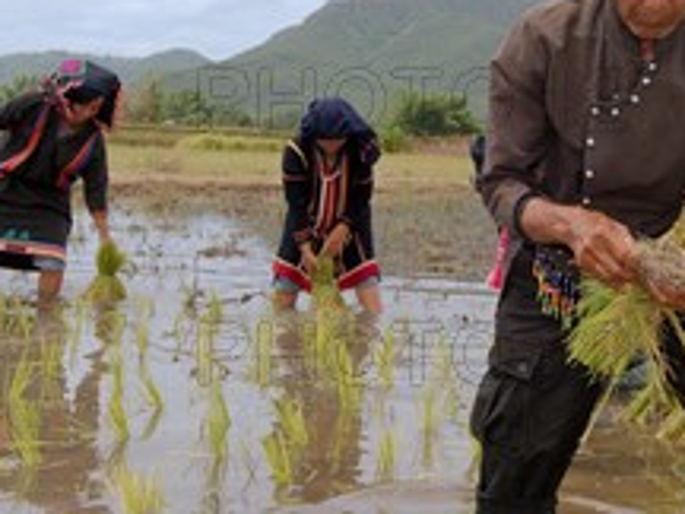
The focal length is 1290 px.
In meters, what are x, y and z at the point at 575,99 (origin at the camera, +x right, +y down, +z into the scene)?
(0.54, -0.36, 2.92)

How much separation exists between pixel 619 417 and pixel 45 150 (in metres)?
3.46

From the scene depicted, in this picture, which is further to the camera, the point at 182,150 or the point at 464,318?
the point at 182,150

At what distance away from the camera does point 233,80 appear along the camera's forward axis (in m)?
10.1

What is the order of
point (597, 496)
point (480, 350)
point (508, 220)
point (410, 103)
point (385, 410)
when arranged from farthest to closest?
point (410, 103), point (480, 350), point (385, 410), point (597, 496), point (508, 220)

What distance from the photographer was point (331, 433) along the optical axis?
483 centimetres

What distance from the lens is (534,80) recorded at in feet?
9.58

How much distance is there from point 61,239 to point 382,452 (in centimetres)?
341

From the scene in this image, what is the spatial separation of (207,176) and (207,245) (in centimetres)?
830

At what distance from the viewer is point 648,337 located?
8.94 feet

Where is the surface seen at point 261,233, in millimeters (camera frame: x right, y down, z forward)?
(-770, -239, 12804)

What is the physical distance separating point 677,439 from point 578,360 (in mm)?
2044

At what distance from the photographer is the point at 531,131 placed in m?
2.95

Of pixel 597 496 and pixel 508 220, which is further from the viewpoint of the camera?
pixel 597 496

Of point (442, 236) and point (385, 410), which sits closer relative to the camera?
point (385, 410)

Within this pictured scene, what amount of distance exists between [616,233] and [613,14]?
0.60m

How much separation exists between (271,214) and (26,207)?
8225mm

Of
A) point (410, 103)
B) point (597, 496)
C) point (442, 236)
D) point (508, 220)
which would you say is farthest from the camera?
point (410, 103)

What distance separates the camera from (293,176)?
6805 millimetres

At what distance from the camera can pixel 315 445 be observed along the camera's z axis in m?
4.63

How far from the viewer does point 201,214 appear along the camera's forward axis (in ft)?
48.0

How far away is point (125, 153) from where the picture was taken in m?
22.9

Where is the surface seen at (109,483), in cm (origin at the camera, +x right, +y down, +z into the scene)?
(-69, 68, 408)
